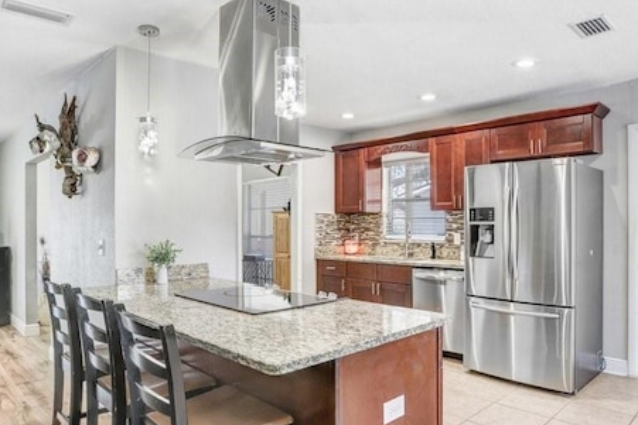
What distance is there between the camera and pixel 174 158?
354 centimetres

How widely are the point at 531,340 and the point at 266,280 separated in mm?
5003

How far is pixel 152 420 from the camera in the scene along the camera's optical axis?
65.5 inches

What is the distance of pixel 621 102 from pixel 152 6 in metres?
3.67

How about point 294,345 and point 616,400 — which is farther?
point 616,400

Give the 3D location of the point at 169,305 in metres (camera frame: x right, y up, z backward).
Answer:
(-0.74, -0.47, -2.39)

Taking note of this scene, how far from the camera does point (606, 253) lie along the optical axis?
387cm

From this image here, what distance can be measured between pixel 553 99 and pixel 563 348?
2.27m

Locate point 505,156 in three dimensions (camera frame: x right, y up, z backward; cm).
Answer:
(174, 52, -422)

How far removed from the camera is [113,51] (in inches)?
133

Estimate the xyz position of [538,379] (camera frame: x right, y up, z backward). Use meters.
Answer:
(1.72, -1.31, -3.53)

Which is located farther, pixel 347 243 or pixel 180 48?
pixel 347 243

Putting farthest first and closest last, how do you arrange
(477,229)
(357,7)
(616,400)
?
(477,229)
(616,400)
(357,7)

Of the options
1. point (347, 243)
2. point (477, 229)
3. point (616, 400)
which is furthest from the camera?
point (347, 243)

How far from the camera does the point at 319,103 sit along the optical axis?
476 cm

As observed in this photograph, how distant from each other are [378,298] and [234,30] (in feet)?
10.5

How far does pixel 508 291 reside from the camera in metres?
3.69

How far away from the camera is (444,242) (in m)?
5.03

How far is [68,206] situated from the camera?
4.05 meters

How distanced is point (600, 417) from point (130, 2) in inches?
153

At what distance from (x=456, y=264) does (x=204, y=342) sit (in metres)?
3.18

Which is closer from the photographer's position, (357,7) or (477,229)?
(357,7)

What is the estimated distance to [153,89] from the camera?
348 centimetres
